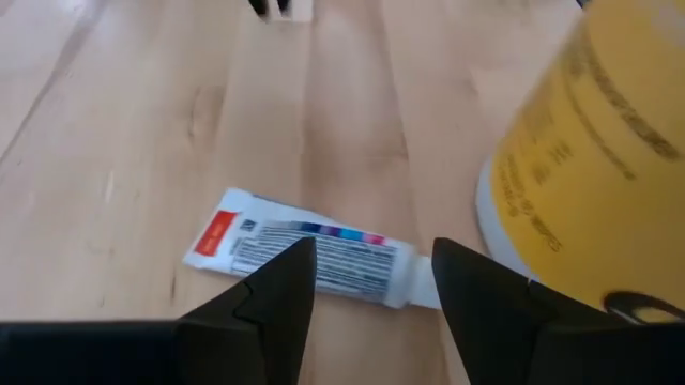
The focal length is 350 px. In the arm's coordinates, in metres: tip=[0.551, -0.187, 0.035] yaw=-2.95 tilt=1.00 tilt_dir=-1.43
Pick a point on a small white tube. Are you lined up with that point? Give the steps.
Small white tube: pixel (371, 271)
Where the gripper would land if lowered vertically: (374, 267)
Offset right in the image ≈ -0.001 m
Offset up in the image ≈ -0.001 m
Image right, in the arm's axes = (cos(yaw), sin(yaw)) = (cos(-2.95), sin(-2.95)) = (-0.982, -0.190)
Image up, in the arm's axes = (-sin(yaw), cos(yaw)) = (0.190, -0.982)
Move = offset right · image right + offset up · image up = -0.001 · (-0.982, -0.190) + (-0.001) · (0.190, -0.982) = (0.001, 0.001) m
Target = tip + move = (0.551, -0.187) + (0.001, 0.001) = (0.552, -0.186) m
Distance to move = √(0.001² + 0.001²) = 0.001 m
Lined up (within 0.02 m)? 0.001 < 0.02, so yes
